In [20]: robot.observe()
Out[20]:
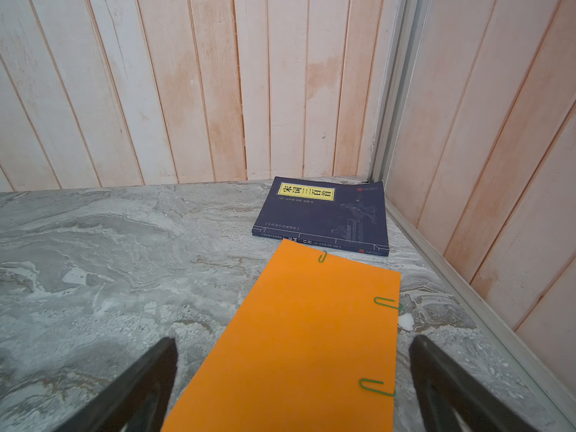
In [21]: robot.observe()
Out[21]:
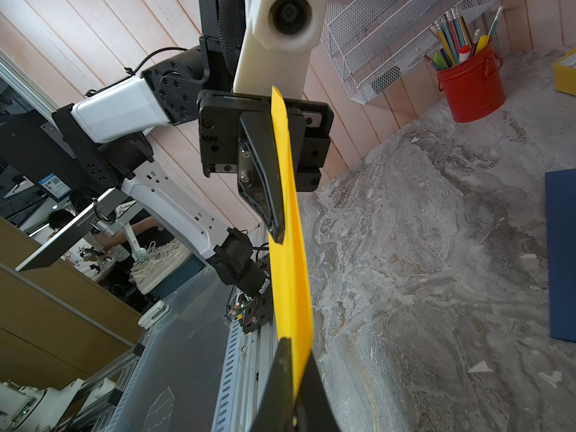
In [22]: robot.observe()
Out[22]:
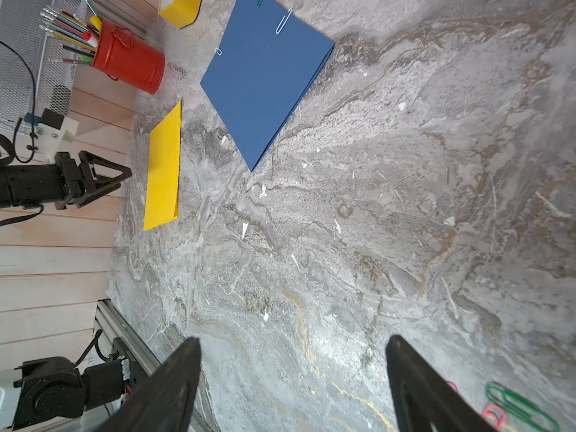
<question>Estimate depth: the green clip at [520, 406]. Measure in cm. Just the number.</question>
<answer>12.4</answer>
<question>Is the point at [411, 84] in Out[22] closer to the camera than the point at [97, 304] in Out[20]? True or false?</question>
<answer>true</answer>
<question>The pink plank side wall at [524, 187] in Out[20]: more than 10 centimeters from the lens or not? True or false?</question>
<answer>true</answer>
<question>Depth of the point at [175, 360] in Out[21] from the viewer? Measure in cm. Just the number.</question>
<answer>60.6</answer>
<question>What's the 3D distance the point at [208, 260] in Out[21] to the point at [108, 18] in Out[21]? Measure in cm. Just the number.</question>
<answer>61.0</answer>
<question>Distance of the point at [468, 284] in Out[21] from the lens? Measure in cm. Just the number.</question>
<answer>28.6</answer>
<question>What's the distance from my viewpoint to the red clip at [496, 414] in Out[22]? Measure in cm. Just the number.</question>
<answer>12.9</answer>
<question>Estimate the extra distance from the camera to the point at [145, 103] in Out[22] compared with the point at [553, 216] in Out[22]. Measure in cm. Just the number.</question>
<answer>49.4</answer>
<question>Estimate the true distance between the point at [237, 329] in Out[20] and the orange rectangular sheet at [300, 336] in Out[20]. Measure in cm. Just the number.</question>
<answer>5.9</answer>
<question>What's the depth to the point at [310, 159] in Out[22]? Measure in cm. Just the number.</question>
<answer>23.7</answer>
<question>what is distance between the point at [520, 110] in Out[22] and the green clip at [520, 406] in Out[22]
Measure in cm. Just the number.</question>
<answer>15.1</answer>
